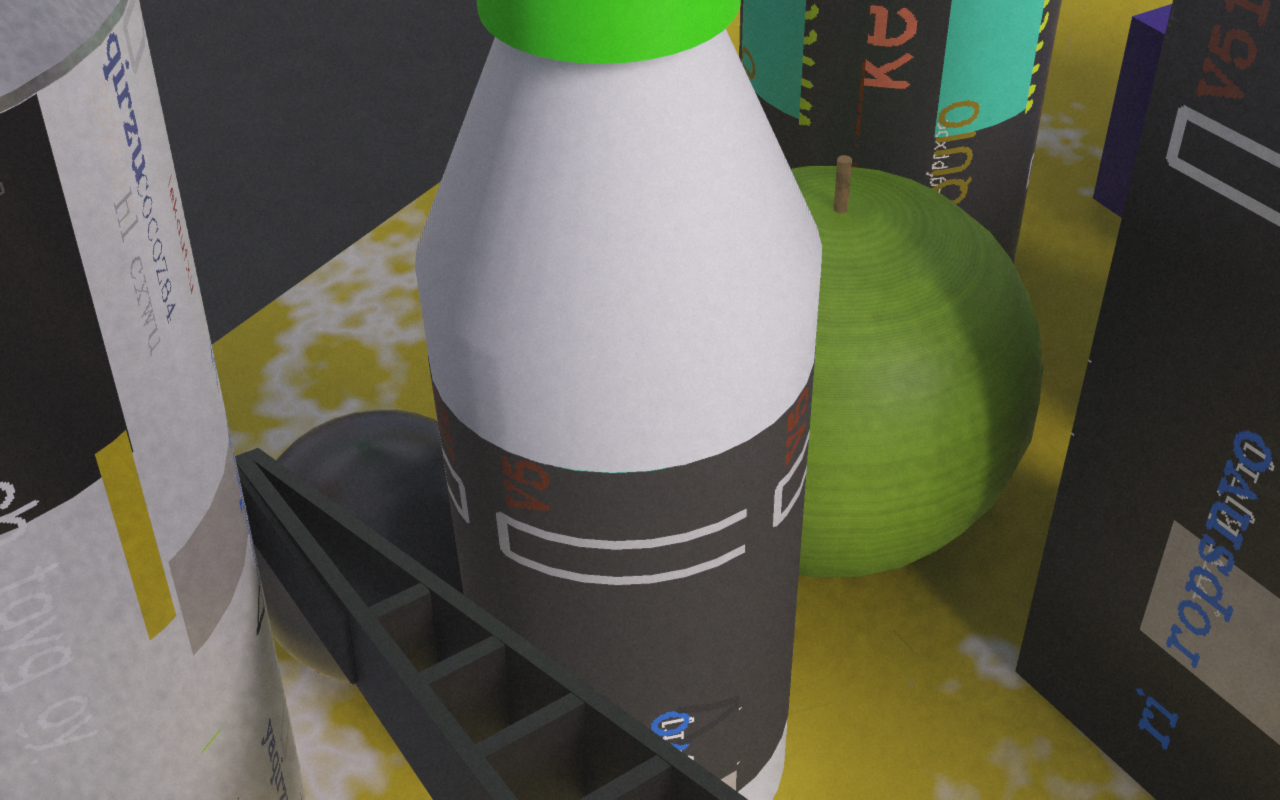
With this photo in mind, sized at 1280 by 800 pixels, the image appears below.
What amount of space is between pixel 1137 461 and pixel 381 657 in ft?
0.432

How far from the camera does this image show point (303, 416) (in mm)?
327

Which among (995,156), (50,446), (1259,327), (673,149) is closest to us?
(50,446)

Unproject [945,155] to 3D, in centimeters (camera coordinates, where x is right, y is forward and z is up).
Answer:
(6.4, 30.4, 5.1)

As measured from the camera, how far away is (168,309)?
0.387ft

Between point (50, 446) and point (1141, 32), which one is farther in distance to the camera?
point (1141, 32)

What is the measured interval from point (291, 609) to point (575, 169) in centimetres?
11.3

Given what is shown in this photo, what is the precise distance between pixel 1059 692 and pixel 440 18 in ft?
5.868

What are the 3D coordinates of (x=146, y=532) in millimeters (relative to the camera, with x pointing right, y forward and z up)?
(-41, 122, -11)

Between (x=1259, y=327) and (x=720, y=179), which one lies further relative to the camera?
(x=1259, y=327)

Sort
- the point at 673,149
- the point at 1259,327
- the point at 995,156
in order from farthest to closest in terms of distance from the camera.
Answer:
the point at 995,156, the point at 1259,327, the point at 673,149

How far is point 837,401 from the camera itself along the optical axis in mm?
240

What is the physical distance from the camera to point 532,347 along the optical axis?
0.556 feet

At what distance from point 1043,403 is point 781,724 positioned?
12.2 centimetres

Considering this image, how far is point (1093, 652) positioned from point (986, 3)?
126mm

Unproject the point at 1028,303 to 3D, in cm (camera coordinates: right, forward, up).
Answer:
(7.0, 26.3, 1.7)

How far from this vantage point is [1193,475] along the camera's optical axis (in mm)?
210

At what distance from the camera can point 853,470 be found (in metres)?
0.243

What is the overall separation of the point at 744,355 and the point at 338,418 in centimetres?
10.8

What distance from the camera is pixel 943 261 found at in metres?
0.249

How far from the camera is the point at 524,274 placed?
0.549 ft

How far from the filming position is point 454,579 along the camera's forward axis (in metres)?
0.243

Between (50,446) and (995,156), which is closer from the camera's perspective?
(50,446)
